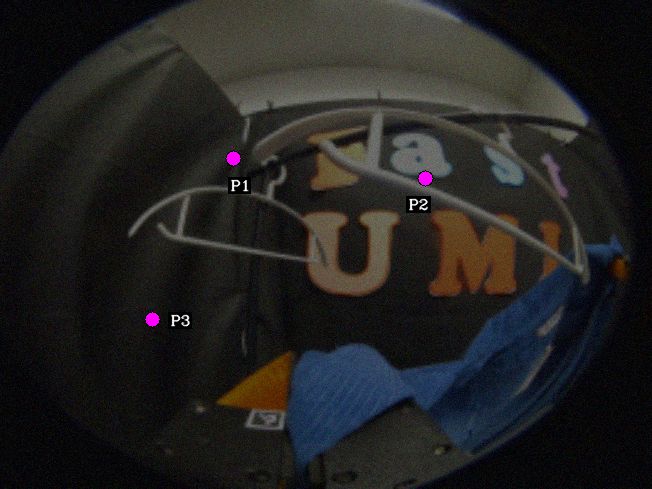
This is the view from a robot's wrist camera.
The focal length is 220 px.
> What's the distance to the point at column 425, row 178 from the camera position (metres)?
0.694
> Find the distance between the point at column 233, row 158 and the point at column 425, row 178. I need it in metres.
0.803
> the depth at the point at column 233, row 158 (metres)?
0.844
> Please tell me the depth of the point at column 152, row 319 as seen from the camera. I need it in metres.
0.400
